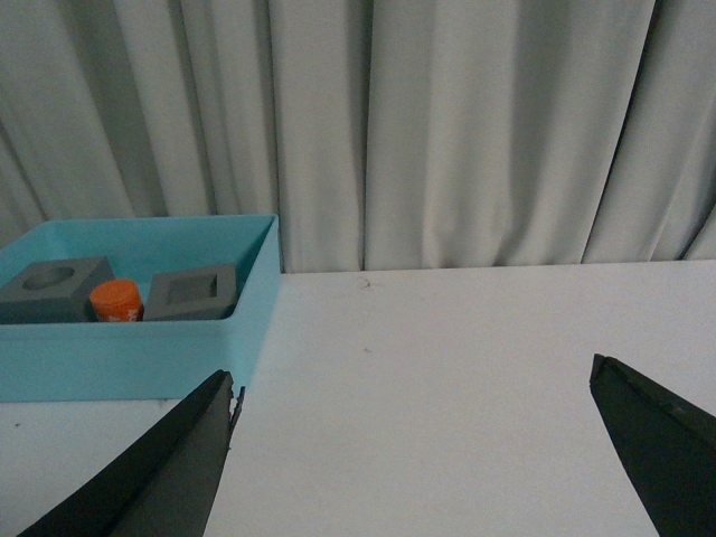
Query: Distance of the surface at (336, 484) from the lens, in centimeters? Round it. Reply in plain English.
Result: Relative to the camera, the surface at (336, 484) sits at a depth of 37 centimeters.
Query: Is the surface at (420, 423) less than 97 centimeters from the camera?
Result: yes
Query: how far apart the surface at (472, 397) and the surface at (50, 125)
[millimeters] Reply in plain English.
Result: The actual distance between the surface at (472, 397) and the surface at (50, 125) is close to 572 millimeters.
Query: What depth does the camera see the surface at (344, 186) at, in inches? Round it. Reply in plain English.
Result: Along the camera's viewing axis, the surface at (344, 186) is 23 inches out.
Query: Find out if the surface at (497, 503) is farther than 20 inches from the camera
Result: no
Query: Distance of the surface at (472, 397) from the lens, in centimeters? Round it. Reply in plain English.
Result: Seen from the camera, the surface at (472, 397) lies at a depth of 45 centimeters.
